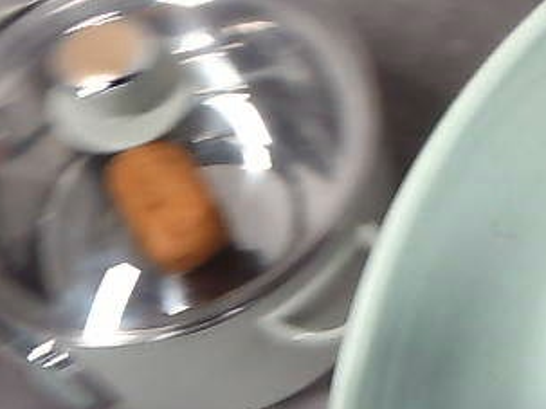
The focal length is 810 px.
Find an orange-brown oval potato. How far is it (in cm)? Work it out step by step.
Position in the image: (157, 188)
Edge pixels: (128, 226), (207, 182)
Size in pixels = sqrt((207 - 128)^2 + (226 - 182)^2) = 90 px
Actual size: about 4.9 cm
Depth = focal length * actual size / size in pixels = 810 * 4.9 / 90 = 44.1 cm
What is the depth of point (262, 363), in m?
0.404
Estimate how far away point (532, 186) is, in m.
0.146
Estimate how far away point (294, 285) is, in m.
0.374
